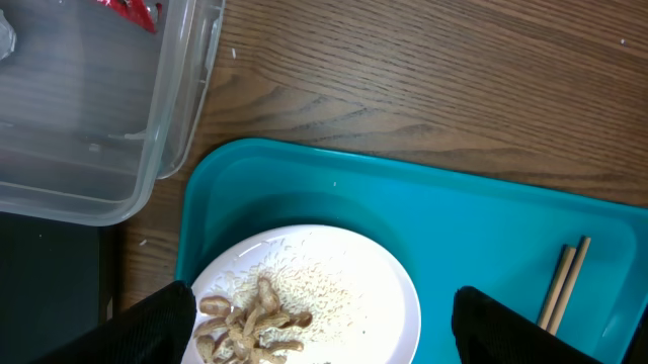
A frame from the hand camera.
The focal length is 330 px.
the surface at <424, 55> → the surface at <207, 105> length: 15.9 cm
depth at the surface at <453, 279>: 28.2 cm
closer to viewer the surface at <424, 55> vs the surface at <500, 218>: the surface at <424, 55>
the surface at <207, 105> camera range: 22.4 cm
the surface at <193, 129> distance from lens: 22.5 cm
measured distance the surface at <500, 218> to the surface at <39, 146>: 34.5 cm
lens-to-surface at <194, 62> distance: 21.2 cm
